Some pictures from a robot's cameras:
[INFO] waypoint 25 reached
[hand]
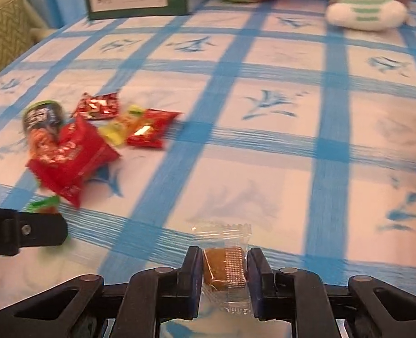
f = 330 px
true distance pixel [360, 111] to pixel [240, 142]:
0.121 m.
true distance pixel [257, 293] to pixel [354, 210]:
0.147 m.
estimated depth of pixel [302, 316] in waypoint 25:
0.070 m.
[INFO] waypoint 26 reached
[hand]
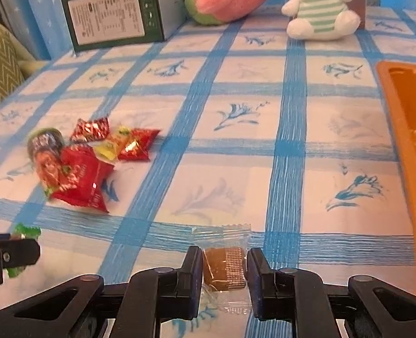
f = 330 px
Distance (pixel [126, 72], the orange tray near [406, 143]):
0.424 m.
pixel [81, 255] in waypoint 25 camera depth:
0.210 m.
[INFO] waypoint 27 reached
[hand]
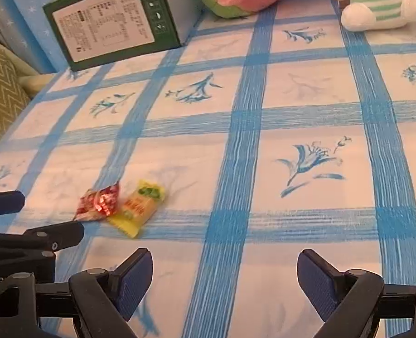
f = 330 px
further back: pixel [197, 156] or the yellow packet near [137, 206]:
Pixel [197, 156].
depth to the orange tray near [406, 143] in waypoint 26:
0.203 m.
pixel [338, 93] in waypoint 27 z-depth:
0.296 m.
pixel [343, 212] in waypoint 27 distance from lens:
0.212 m.
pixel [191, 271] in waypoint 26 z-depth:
0.106 m.
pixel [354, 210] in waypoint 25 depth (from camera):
0.214 m.
